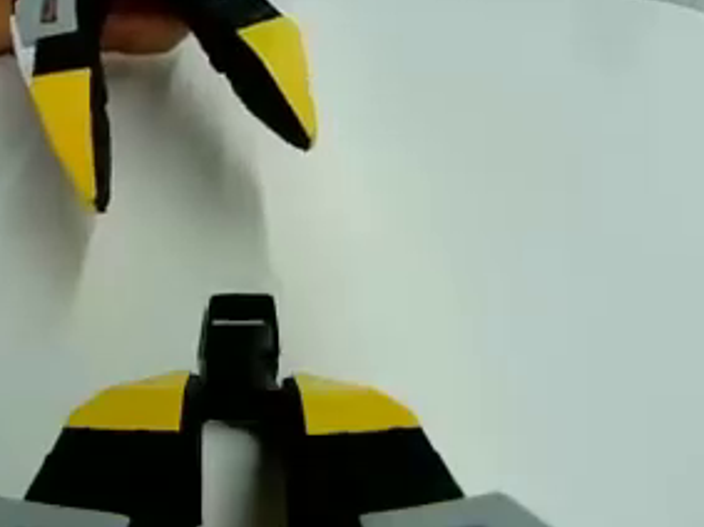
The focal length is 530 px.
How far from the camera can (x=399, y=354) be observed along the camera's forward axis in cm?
15.6

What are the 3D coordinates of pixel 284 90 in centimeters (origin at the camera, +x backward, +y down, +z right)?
(-15.9, -5.5, -2.1)

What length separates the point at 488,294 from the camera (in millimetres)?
180

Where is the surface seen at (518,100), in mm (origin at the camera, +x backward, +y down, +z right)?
(-310, -97, 108)

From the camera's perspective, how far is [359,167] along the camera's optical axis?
0.23 metres

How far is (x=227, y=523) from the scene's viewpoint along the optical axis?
0.11m

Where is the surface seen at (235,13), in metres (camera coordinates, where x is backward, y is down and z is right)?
(-0.164, -0.086, -0.039)

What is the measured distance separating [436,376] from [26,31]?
0.584ft

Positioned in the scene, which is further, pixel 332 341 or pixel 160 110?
pixel 160 110

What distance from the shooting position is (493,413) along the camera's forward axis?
0.473 ft

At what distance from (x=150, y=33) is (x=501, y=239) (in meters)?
0.18

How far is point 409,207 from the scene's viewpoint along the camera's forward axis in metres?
0.21

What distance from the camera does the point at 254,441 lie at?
0.420ft

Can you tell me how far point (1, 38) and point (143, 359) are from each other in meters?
0.27

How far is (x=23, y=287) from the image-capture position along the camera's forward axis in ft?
0.48

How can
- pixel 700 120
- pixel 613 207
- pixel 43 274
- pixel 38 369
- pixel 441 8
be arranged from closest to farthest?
pixel 38 369
pixel 43 274
pixel 613 207
pixel 700 120
pixel 441 8

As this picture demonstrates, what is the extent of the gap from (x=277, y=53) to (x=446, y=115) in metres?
0.14

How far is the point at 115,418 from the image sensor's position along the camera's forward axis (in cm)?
8.8

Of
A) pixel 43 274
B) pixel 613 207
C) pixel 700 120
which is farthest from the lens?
pixel 700 120

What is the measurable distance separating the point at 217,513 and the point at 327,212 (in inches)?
4.80

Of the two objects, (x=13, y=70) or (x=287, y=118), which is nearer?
(x=287, y=118)

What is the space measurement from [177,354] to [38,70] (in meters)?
0.10

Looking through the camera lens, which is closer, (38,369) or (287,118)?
(38,369)
